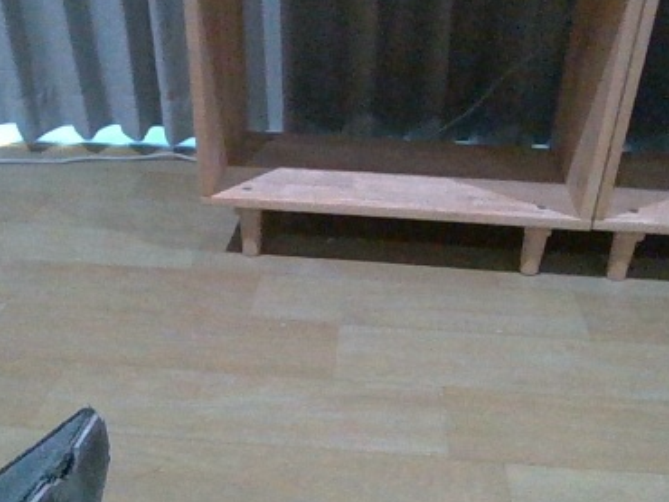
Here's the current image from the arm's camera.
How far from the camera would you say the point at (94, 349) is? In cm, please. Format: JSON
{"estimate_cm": 97.6}

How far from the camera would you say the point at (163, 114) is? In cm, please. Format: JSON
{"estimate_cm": 144.2}

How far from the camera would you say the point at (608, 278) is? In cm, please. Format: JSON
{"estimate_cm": 116.6}

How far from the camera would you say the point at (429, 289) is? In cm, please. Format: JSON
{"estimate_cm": 112.6}

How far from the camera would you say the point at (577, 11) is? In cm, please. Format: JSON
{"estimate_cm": 117.1}

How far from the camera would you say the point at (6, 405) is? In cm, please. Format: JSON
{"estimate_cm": 87.3}

